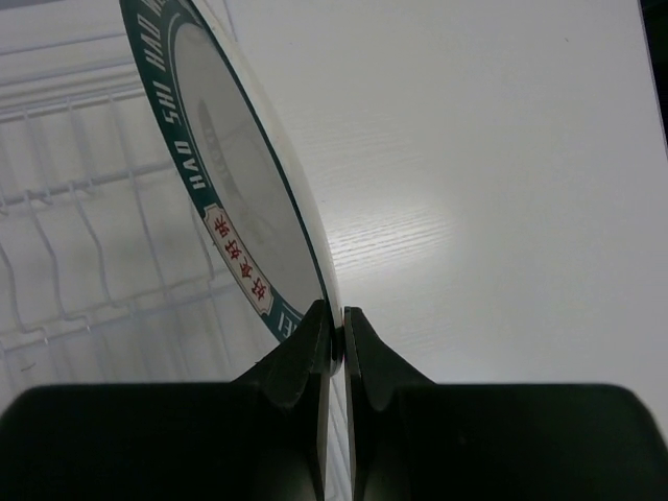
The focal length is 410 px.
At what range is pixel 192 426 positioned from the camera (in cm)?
3.2

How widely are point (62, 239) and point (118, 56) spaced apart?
0.153 meters

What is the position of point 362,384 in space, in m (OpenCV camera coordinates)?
(0.004, 0.025, 0.079)

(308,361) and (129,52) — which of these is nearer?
(308,361)

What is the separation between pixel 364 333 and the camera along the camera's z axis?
11.0 centimetres

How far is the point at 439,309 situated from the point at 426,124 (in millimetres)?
171

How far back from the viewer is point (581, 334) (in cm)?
40.7

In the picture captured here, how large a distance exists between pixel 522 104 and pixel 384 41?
5.82 inches

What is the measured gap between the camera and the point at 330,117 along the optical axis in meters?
0.361

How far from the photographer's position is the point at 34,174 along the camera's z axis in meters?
0.316

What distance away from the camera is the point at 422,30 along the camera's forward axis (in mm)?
379

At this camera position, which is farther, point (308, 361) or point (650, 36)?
point (650, 36)

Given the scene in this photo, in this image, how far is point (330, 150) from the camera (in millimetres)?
361

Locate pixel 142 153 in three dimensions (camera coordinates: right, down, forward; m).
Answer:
(-0.162, -0.082, 0.331)

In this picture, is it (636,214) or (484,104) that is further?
(636,214)

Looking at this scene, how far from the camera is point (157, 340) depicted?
33.2 centimetres

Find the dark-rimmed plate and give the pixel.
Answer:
(234, 177)

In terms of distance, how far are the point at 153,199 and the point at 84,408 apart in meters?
0.333
